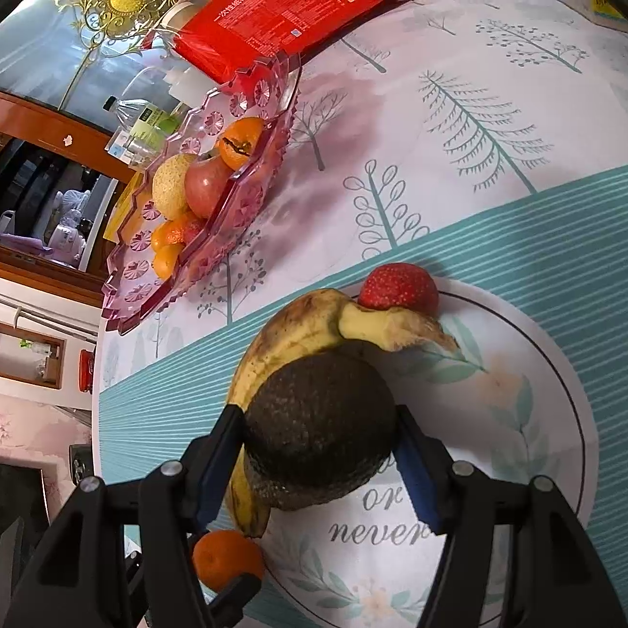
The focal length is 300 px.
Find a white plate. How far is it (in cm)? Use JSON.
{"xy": [507, 406], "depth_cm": 9.6}
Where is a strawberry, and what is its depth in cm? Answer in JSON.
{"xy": [403, 284], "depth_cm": 10.5}
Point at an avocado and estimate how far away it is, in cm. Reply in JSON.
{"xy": [322, 417], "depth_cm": 9.3}
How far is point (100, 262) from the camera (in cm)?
113.6
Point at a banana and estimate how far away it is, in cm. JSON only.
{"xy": [320, 319], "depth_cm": 11.5}
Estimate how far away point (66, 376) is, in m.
1.16
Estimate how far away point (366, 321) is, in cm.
10.3
